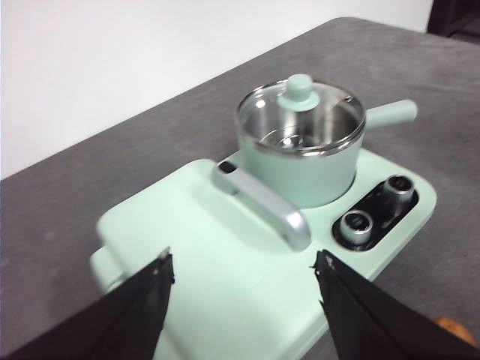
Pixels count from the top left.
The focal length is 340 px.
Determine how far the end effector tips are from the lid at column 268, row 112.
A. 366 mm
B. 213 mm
A.
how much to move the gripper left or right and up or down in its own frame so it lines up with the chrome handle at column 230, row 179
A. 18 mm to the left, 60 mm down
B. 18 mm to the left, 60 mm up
A.
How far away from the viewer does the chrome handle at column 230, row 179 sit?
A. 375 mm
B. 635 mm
A.
